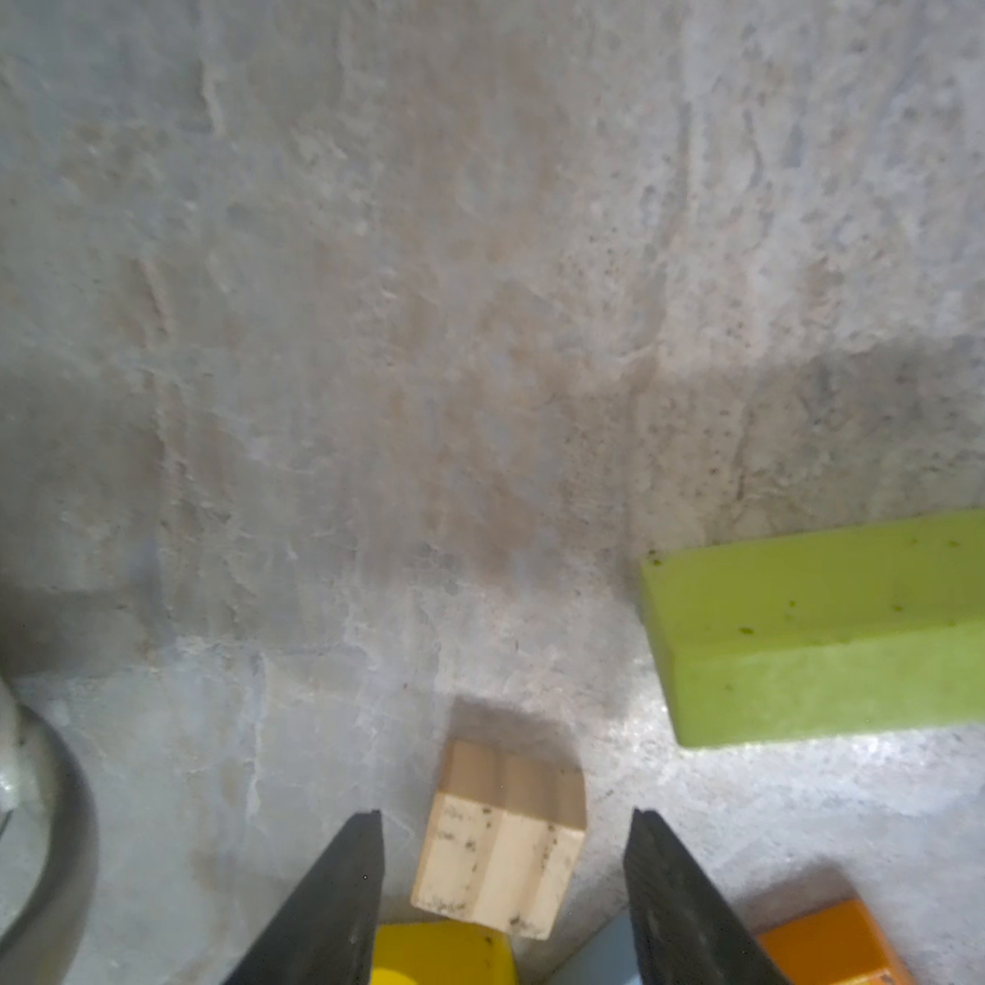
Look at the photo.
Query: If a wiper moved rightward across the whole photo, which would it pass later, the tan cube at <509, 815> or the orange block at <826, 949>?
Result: the orange block
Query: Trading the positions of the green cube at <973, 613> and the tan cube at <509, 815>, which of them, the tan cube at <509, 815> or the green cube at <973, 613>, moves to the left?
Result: the green cube
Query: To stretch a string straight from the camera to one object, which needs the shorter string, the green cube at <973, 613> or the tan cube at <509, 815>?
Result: the green cube
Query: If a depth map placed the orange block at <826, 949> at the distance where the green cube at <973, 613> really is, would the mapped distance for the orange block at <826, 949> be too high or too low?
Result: too low
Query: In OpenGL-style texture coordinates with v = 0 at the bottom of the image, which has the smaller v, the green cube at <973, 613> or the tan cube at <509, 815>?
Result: the tan cube
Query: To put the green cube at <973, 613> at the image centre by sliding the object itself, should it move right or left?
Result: left
